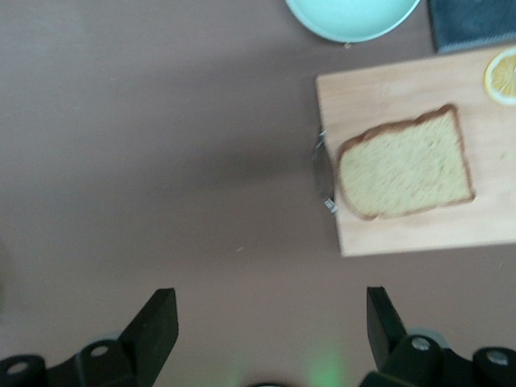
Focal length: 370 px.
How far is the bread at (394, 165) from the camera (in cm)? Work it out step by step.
Actual size ≈ 14.1 cm
Opposite edges: (338, 178), (464, 151)
Size in the image = √((464 − 338)² + (178 − 151)²) = 129 px
Depth = focal length × actual size / size in the image = 370 × 14.1 / 129 = 40.4 cm
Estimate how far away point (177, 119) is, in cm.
44.9
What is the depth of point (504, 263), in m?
0.478
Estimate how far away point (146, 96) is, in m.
0.443
